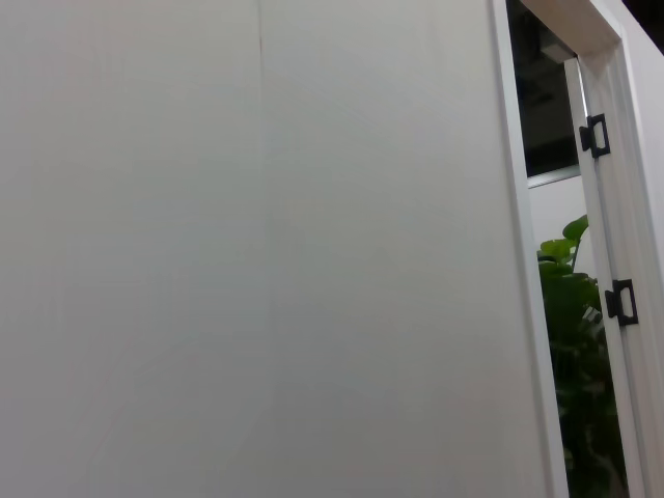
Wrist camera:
From this vantage point, how far off is the surface at <220, 450> (cm)?
Answer: 54.3cm
Depth estimate for the plain white wall panel seen at <260, 248>, please. Measure in cm.
Answer: 61.7cm
Quick one: depth of the surface at <516, 380> (cm)?
Answer: 99.2cm
